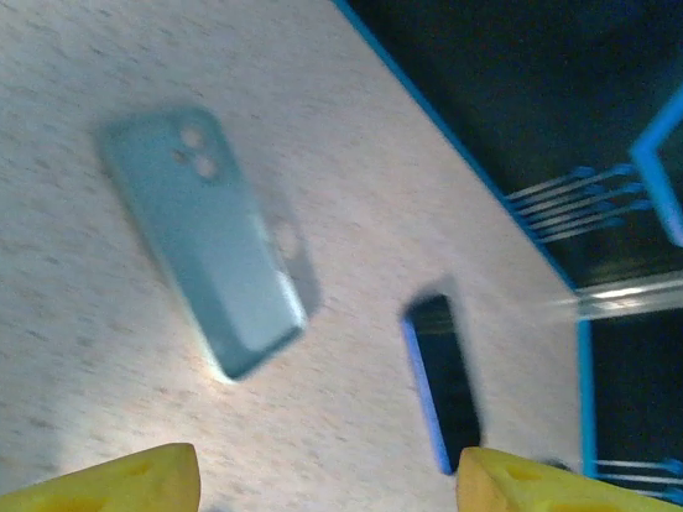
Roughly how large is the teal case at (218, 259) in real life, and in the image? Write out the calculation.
True size ≈ 15.4 cm
Edge pixels: (146, 111), (266, 358)
Apparent size = √((266 − 146)² + (358 − 111)²) = 275 px
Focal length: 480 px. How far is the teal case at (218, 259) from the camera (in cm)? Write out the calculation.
Depth = focal length × true size ÷ apparent size = 480 × 15.4 ÷ 275 = 26.9 cm
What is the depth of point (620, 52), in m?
0.45
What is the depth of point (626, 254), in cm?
69.3
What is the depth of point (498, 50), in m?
0.47
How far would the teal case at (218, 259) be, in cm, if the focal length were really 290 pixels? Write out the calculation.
Depth = focal length × true size ÷ apparent size = 290 × 15.4 ÷ 275 = 16.2 cm
